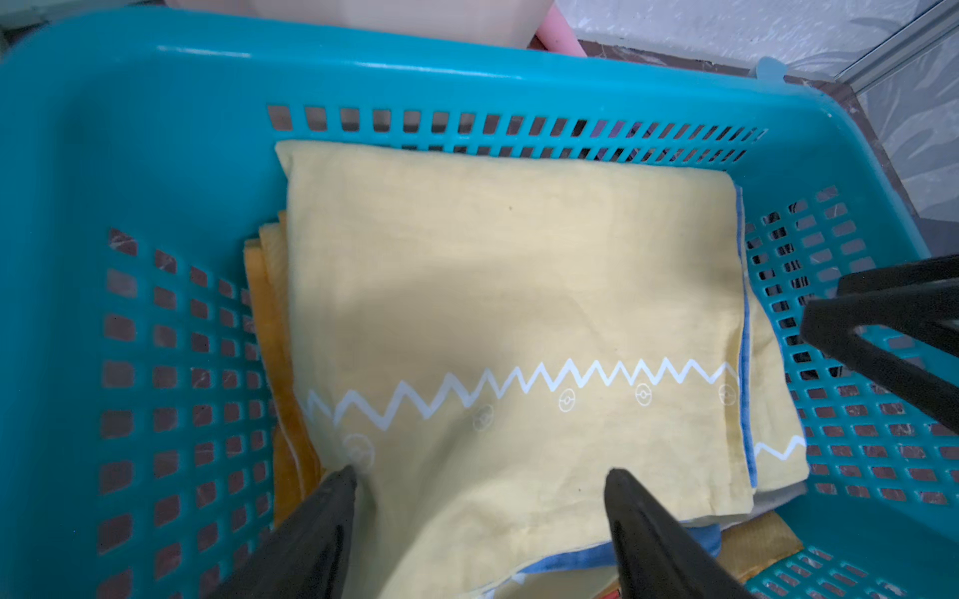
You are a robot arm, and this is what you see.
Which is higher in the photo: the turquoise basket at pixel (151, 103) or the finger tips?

The turquoise basket at pixel (151, 103)

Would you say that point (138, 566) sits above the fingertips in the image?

No

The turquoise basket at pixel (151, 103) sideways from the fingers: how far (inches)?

Left by 3.5 inches

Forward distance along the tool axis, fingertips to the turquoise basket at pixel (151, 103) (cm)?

4.3 centimeters

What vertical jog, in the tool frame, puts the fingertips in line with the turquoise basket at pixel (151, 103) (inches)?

Up by 3.6 inches

